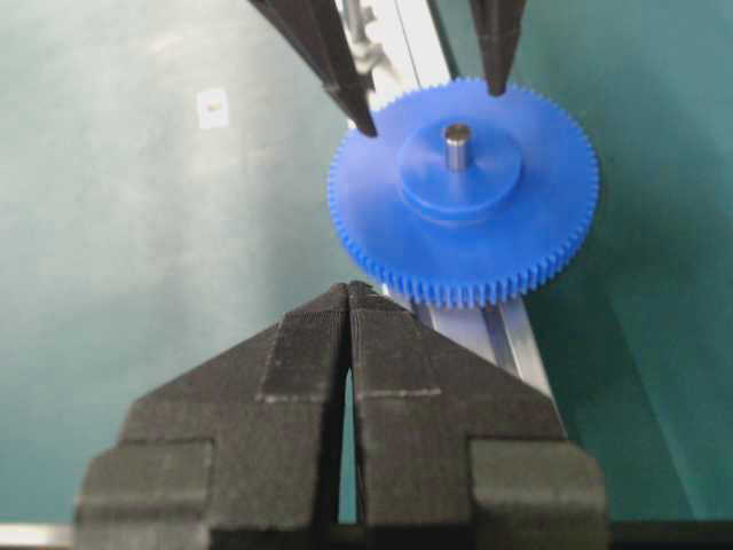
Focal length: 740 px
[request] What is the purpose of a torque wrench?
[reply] A torque wrench is used to tighten a fastener to a specified torque.
[request] From where this photo was taken, how far away is point column 407, row 136? Use cm.
[reply] 34.6
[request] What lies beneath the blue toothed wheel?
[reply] A long, silver-coloured metal rail lies beneath the blue toothed wheel.
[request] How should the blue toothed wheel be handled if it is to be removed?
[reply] It should be gripped securely and lifted straight along its central axis, taking care not to damage the teeth.
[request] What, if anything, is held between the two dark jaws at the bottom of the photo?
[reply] Nothing is visibly held between the two dark jaws at the bottom of the photo.
[request] Depth check: is point column 65, row 305 in front of the gear @ column 463, row 195 from the camera's point of view? True or false?
[reply] False.
[request] how far away is point column 601, row 187 from the camera in this shot
Use cm.
[reply] 37.4
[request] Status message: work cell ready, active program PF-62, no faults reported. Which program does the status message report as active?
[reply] Program PF-62
